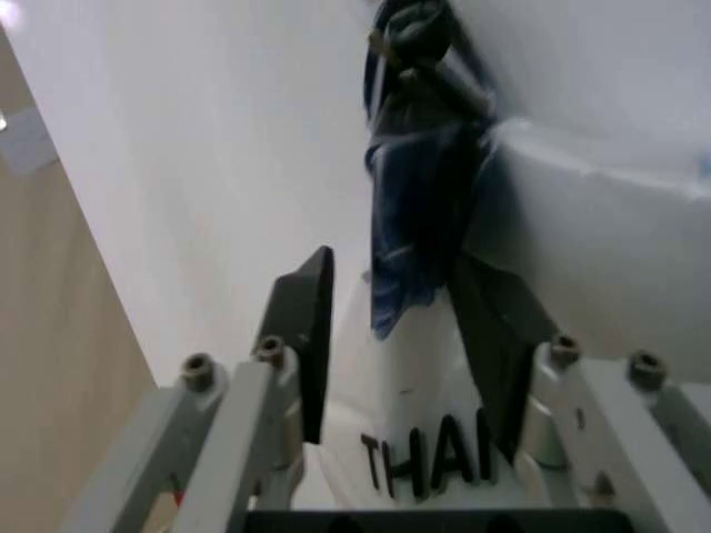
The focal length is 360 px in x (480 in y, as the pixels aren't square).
i need the depth for the point at (302, 334)
(in inches) Digits only.
3.8

Estimate the distance that separates the point at (522, 114) and the point at (574, 207). (in inches) Digits only.
1.1

How distant is the point at (523, 192) from the point at (302, 334) in inches? Digits only.
3.0

Depth to the point at (523, 192), please. (in inches) Digits only.
4.5

Tell me how far into the scene the point at (342, 423) sits, measured from the camera. (in inches) Digits only.
7.8

Depth check: which is nearer the camera, the point at (574, 207) or the point at (40, 267)?
point at (574, 207)

